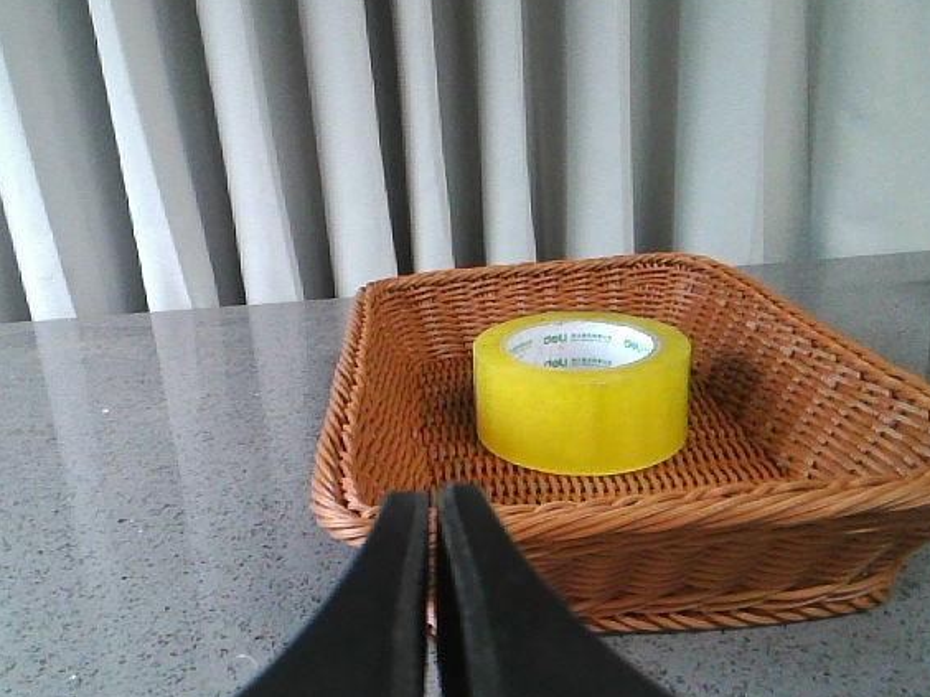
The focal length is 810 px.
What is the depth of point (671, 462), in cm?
40.7
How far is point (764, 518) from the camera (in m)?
0.259
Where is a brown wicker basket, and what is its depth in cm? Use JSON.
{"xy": [826, 463], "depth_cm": 36.1}
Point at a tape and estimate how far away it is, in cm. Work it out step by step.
Pixel: (581, 389)
Edges: (475, 392), (686, 392)
Span in the image = 686 - 475 = 211 px
Real span ≈ 10.6 cm
Distance = focal length * real span / span in the image = 810 * 10.6 / 211 = 40.7 cm
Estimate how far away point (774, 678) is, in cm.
27.7
